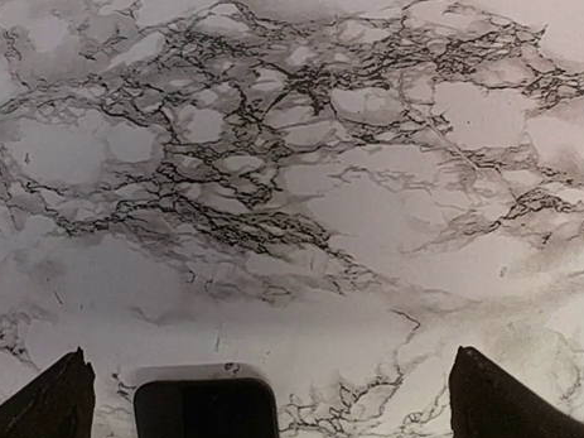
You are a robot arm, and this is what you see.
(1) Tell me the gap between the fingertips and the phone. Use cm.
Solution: 11.8 centimeters
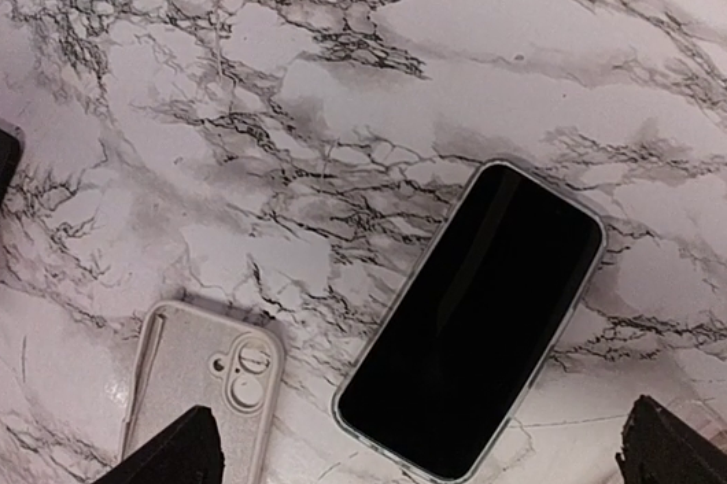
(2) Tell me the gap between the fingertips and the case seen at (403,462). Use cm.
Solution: 12.1 centimeters
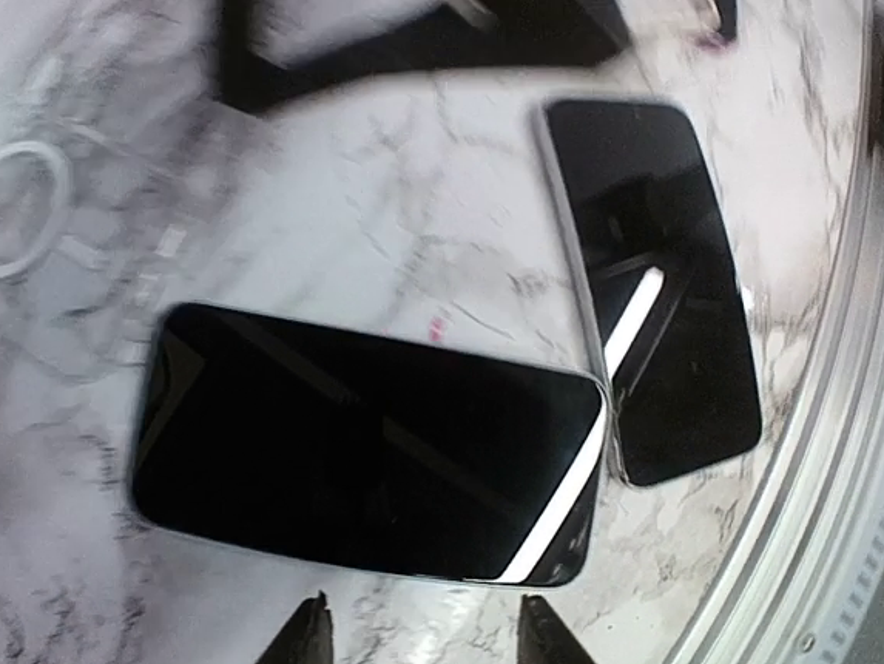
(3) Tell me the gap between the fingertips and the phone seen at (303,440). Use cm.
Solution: 7.0 centimeters
